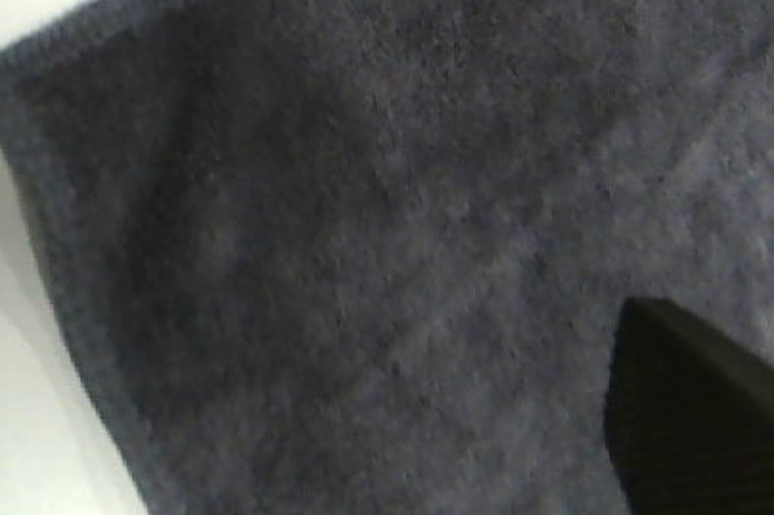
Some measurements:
**Question:** Left or right: which way must the jaws travel to line up with the dark grey cloth at (357,171)?
**Answer:** right

**Question:** Distance the end effector must still advance to draw even with the dark grey cloth at (357,171)?
**Answer:** 0.056 m

**Question:** In the gripper frame, what's the up/down move from the current aim to the dark grey cloth at (357,171)?
**Answer:** 0.003 m up

